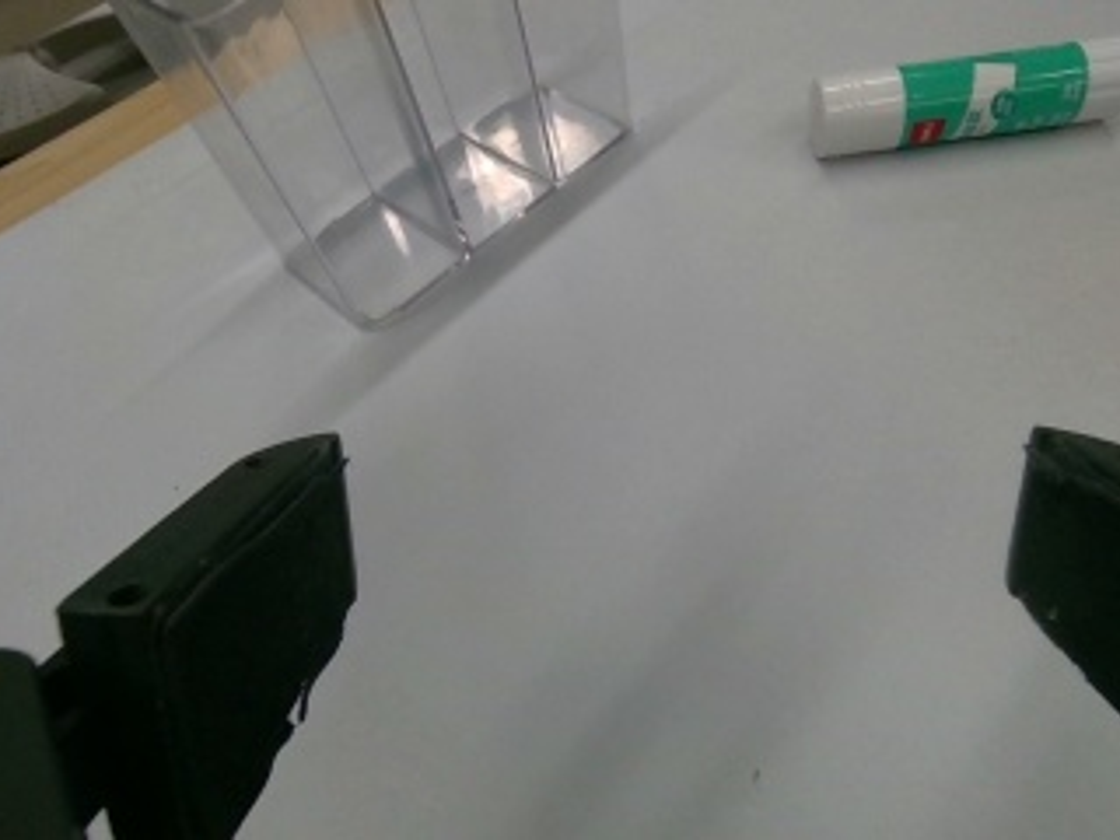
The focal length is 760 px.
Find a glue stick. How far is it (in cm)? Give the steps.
Location: (929, 103)
Endpoints: (967, 56), (978, 136)
Size in pixels = √((978 - 967)² + (136 - 56)²) = 81 px
Real size ≈ 2.5 cm
Distance from the camera = focal length × real size / size in pixels = 760 × 2.5 / 81 = 23.5 cm
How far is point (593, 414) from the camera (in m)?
0.212
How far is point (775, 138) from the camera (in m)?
0.269
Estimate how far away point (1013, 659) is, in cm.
16.1
